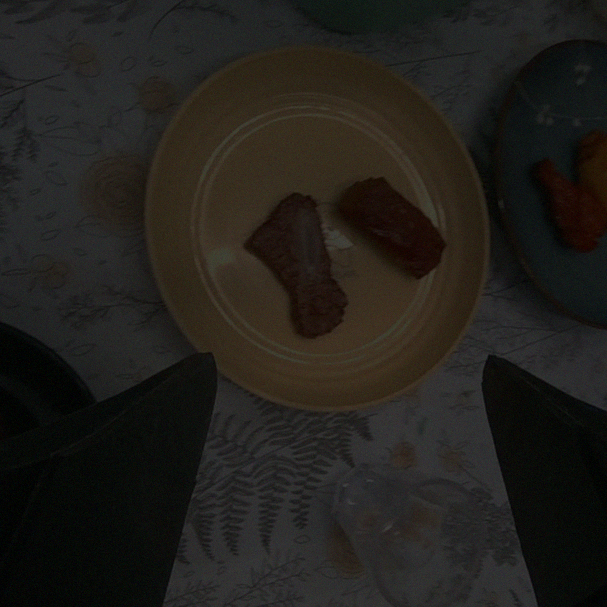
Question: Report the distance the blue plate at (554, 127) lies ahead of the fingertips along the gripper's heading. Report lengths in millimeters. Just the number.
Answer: 253

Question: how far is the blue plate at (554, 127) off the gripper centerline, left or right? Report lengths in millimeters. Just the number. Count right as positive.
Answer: 147

